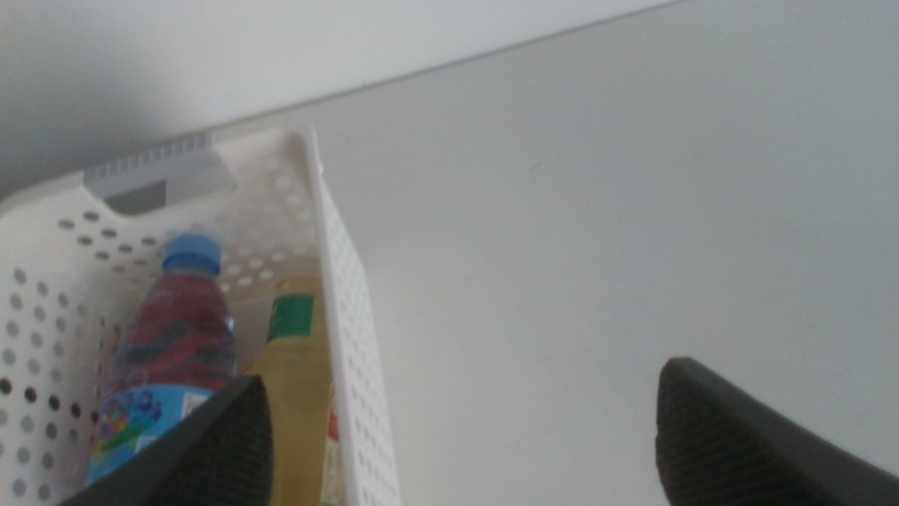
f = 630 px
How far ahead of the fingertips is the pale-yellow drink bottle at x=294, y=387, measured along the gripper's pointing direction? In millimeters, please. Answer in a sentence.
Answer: Moving straight along its axis, the tool tip reaches the level of the pale-yellow drink bottle at x=294, y=387 after 187mm.
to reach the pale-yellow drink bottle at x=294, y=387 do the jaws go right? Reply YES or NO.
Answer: NO
